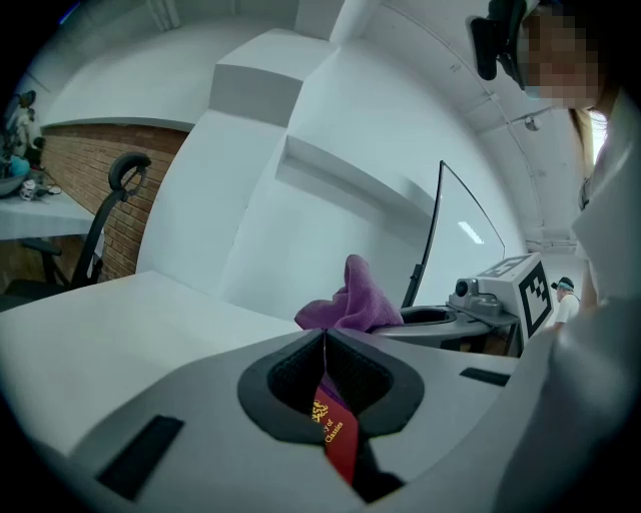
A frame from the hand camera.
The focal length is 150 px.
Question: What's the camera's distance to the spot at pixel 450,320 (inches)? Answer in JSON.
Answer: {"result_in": 4.2}

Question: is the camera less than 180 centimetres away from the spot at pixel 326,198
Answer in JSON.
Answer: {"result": true}

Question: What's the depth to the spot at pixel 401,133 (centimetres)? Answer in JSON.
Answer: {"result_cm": 68.2}

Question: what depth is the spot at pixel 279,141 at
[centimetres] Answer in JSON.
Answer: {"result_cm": 51.2}

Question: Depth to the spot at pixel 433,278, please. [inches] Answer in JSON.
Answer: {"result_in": 22.6}

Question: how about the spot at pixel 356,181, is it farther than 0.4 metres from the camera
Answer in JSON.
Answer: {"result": true}

